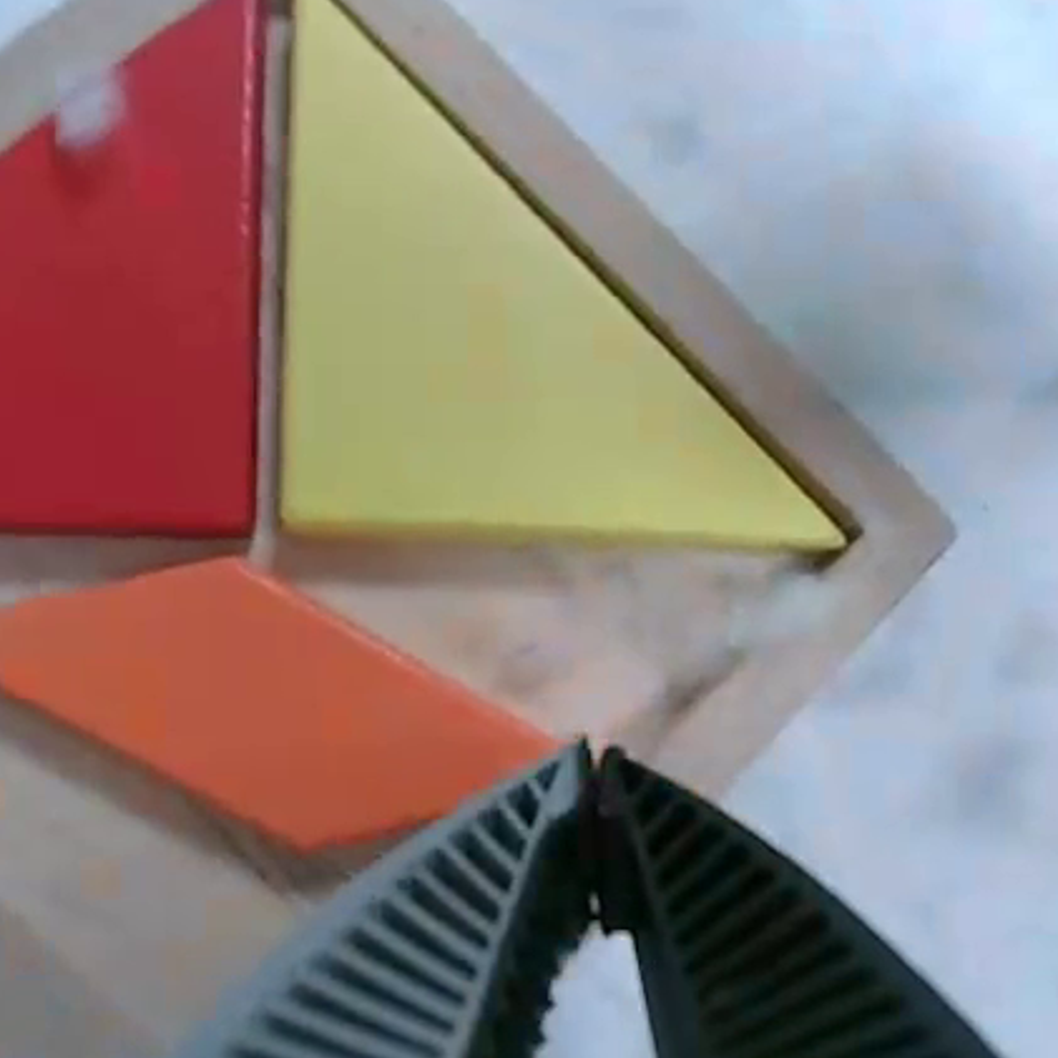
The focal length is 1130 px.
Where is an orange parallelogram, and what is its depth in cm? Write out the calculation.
Location: (234, 694)
Endpoints: (183, 789), (292, 588)
Apparent size = sqrt((292 - 183)^2 + (789 - 588)^2) = 229 px
Real size ≈ 2.5 cm
Distance = focal length * real size / apparent size = 1130 * 2.5 / 229 = 12.3 cm
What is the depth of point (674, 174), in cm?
15.2
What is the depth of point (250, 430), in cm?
13.0
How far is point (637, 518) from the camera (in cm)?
13.8
